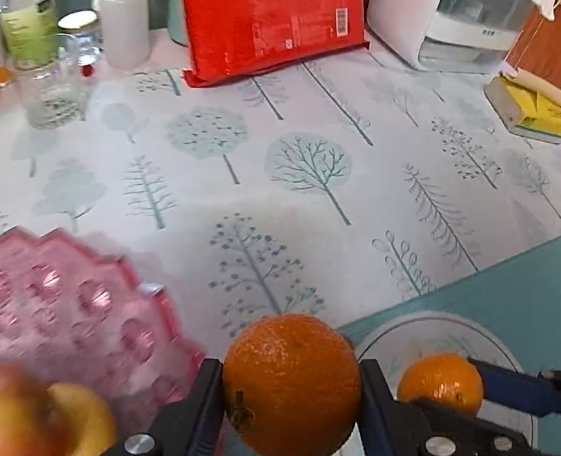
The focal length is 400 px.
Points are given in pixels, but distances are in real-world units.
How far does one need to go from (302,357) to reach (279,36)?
448 millimetres

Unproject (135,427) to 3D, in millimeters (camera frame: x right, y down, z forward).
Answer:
(-94, 126, 219)

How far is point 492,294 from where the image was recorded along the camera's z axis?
1.155 feet

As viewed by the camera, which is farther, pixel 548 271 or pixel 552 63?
pixel 552 63

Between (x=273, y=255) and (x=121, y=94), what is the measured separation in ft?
0.931

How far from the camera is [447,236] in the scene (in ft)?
1.260

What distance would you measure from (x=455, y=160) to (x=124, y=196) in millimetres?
383

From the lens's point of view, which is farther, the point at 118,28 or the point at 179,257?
the point at 118,28

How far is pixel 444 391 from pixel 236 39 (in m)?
0.418

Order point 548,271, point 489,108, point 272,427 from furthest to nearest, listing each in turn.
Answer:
point 489,108, point 548,271, point 272,427

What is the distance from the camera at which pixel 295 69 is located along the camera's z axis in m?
0.516

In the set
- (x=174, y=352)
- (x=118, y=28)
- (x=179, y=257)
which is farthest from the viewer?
(x=118, y=28)

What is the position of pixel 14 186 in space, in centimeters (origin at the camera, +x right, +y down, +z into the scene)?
(-27.0, -4.9, 33.9)

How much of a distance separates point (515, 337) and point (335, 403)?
321mm

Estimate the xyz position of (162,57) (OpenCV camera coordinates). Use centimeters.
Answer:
(-16.0, -23.7, 49.5)

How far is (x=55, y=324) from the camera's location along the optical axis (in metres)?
0.246

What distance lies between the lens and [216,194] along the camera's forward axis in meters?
0.366

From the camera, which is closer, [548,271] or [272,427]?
[272,427]

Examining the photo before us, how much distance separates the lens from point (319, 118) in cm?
45.7

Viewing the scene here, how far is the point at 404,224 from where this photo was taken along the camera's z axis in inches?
15.08

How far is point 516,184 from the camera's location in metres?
0.462

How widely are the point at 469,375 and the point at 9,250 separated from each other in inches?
11.47

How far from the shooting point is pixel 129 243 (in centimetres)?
32.2
